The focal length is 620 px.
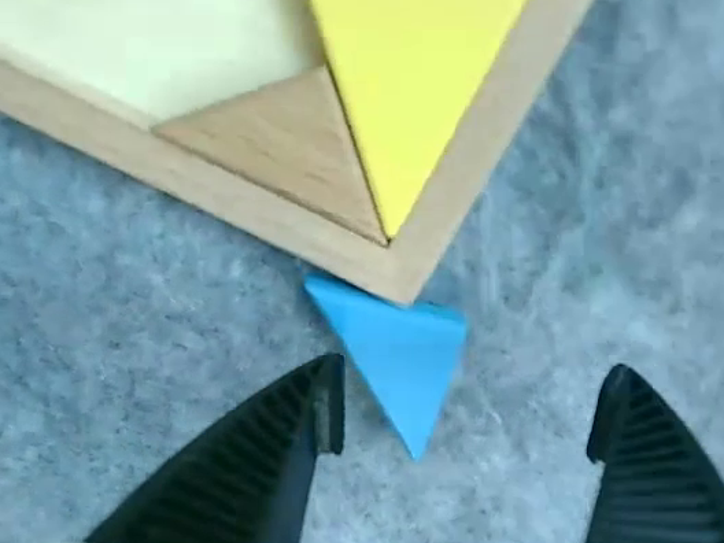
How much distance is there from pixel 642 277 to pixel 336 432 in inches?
2.74

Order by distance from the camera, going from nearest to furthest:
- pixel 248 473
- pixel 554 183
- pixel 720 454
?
pixel 248 473 → pixel 554 183 → pixel 720 454

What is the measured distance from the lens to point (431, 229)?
11.7 centimetres

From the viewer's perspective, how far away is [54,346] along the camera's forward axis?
138 millimetres

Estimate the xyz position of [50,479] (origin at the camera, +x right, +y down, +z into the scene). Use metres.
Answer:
(-0.075, 0.050, 0.153)

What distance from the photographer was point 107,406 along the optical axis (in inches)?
5.67

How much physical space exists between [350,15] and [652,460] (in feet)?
0.275

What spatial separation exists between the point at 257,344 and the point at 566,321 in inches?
2.64

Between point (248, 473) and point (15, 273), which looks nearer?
point (248, 473)

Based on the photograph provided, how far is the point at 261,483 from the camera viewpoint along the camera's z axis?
0.092m

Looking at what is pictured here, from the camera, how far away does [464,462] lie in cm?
14.7

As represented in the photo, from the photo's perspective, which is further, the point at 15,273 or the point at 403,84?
the point at 15,273

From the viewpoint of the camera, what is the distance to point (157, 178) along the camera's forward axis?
4.53 inches

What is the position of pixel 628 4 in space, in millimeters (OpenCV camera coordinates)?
(47, -47, 107)

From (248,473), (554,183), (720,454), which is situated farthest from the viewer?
(720,454)

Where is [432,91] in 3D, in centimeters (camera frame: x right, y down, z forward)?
(1.2, -3.1, 10.6)

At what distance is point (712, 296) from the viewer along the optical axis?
0.416 feet

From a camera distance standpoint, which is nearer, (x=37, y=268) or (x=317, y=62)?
(x=317, y=62)

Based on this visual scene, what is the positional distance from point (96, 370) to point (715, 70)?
140 mm

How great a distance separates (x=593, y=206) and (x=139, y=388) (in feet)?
0.346

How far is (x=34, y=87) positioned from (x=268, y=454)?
7.6 centimetres

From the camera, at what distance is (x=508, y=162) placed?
0.392 ft

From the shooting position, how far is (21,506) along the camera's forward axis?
0.156 m
